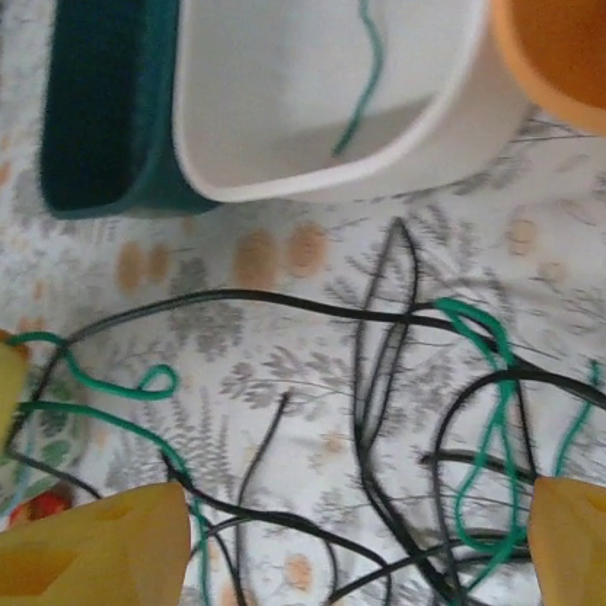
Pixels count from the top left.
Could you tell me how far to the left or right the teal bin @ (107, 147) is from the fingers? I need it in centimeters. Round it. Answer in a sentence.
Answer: Compared with the fingertips, the teal bin @ (107, 147) sits off to the side by 17 cm left.
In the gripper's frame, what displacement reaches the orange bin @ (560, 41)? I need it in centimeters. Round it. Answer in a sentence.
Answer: In the end effector's own frame, reaching the orange bin @ (560, 41) takes a move of 6 cm right, 7 cm up and 11 cm forward.
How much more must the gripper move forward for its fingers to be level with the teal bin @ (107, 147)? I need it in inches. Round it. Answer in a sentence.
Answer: Depth-wise, along the approach, the teal bin @ (107, 147) lies in front of the fingers by 13 in.
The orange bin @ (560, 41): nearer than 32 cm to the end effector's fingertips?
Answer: Yes.
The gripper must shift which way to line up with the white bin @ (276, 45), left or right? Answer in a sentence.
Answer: In the photo, the white bin @ (276, 45) is found to the left of the gripper.
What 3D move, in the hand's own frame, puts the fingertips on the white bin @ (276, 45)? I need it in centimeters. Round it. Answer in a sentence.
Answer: Measured from the fingertips in the gripper frame, the white bin @ (276, 45) lies 4 cm left, 6 cm up and 26 cm forward.
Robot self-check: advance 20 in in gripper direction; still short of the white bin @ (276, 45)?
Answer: No.
